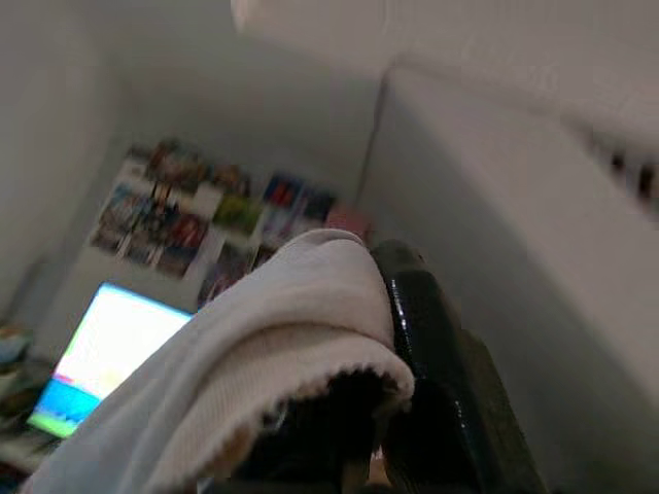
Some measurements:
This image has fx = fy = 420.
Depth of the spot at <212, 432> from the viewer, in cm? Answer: around 6.6 cm
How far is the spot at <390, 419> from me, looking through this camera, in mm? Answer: around 65 mm
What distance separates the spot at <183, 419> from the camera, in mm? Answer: around 73 mm
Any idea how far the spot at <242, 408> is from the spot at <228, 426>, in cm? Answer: around 0.3 cm
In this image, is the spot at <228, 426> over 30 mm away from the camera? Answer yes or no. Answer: yes
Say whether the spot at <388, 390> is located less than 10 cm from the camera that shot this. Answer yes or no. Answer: yes
